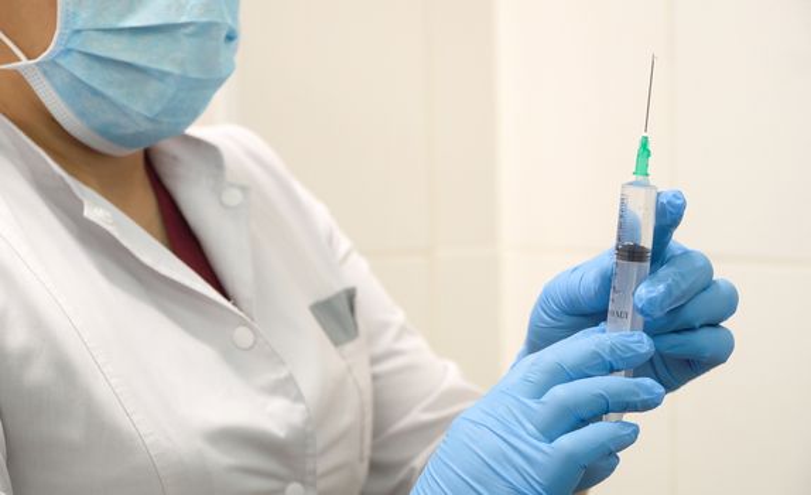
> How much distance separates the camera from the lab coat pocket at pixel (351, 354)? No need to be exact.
84 cm.
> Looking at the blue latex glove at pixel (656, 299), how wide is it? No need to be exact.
About 9 cm.
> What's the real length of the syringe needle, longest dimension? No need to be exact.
4 cm or so.
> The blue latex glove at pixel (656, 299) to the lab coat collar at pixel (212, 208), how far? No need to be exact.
Roughly 31 cm.
